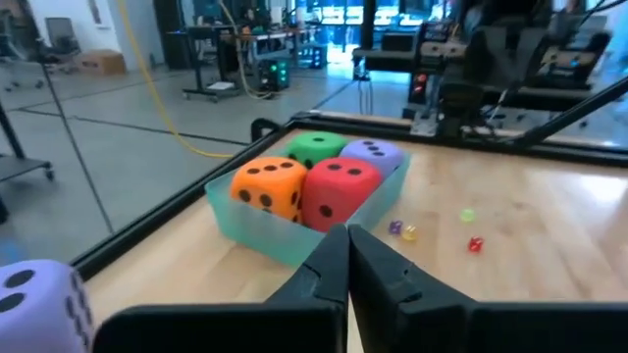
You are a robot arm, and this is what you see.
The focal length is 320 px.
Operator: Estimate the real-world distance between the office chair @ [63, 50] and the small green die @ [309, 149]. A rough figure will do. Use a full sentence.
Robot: Between the office chair @ [63, 50] and the small green die @ [309, 149], the distance is 7046 mm.
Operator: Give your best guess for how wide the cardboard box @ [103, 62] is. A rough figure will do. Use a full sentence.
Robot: Edge to edge, the cardboard box @ [103, 62] spans 420 mm.
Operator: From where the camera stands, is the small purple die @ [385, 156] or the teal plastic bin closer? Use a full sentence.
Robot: Between the small purple die @ [385, 156] and the teal plastic bin, the one closer to the camera is the teal plastic bin.
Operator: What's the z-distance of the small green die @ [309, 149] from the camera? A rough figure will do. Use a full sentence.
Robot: The photo places the small green die @ [309, 149] at a depth of 460 mm.
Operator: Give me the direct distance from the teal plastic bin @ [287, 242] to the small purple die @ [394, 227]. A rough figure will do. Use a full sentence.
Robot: The Euclidean distance from the teal plastic bin @ [287, 242] to the small purple die @ [394, 227] measures 154 mm.
